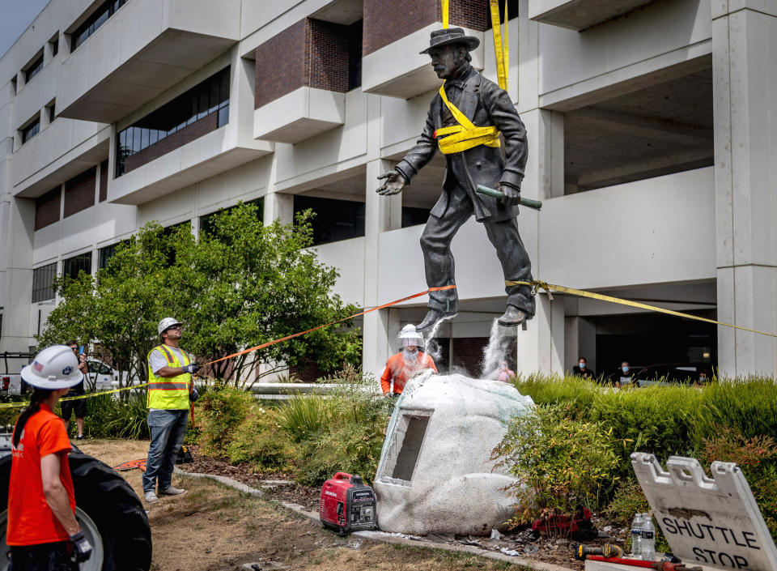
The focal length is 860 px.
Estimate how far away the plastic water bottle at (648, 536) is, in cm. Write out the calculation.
Endpoints: (647, 513), (647, 560)
Actual size ≈ 32.2 cm
Apparent size = 560 - 513 = 47 px
Depth = focal length · actual size / apparent size = 860 · 32.2 / 47 = 589.2 cm
